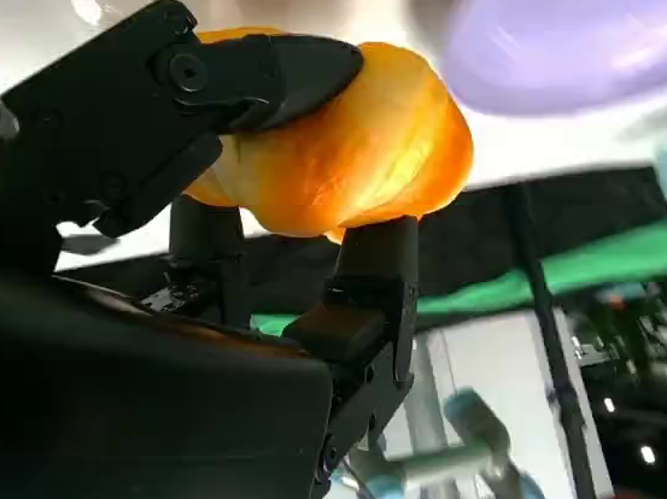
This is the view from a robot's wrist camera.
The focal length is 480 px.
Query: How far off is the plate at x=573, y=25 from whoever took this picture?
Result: 22.3 cm
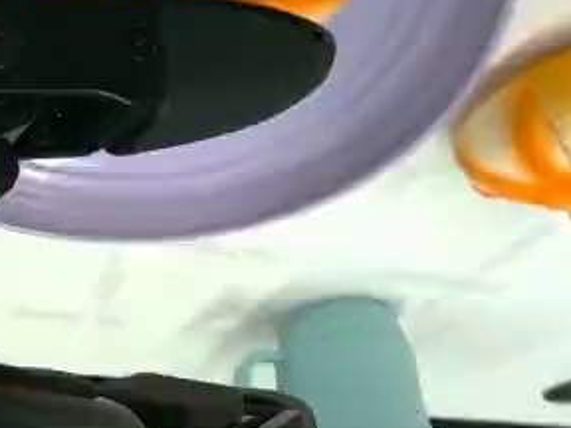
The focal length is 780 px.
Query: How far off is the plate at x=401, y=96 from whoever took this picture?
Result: 24.6 cm
